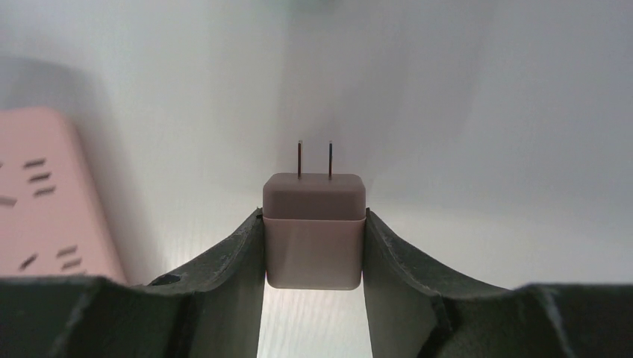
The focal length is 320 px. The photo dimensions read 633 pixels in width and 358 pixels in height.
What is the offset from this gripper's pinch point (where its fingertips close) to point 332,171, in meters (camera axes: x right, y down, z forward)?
(0.008, -0.021, 0.017)

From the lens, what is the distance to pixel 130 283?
18.1cm

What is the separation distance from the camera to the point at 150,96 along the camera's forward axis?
6.29 inches

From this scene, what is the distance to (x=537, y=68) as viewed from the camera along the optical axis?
154mm

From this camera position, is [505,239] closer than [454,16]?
No

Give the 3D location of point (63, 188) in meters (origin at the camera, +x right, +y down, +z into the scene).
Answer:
(-0.114, 0.004, 0.142)

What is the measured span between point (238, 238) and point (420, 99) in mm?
109

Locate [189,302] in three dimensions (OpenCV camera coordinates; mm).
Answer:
(-22, 21, 54)

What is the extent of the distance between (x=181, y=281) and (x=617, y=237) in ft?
0.71

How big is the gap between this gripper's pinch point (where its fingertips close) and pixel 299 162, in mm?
29

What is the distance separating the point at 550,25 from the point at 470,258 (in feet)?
0.40

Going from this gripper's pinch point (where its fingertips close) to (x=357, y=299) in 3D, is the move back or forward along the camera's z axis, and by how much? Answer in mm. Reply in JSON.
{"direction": "forward", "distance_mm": 31}

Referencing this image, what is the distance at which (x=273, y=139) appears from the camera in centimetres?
16.3

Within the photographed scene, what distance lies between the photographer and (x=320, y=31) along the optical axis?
0.499 feet

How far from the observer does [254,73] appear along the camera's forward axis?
6.17 inches

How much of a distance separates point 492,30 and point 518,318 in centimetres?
15.3

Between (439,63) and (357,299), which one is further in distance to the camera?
(357,299)

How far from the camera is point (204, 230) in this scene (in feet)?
0.57

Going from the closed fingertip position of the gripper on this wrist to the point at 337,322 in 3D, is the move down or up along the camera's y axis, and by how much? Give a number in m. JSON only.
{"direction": "down", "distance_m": 0.066}

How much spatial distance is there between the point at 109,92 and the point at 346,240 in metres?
0.14

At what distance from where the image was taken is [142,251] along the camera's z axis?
17.7 centimetres

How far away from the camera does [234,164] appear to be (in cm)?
16.6

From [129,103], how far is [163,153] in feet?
0.10

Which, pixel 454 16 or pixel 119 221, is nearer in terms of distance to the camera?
pixel 454 16

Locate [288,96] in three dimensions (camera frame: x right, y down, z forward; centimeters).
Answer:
(-1.5, -4.1, 15.9)
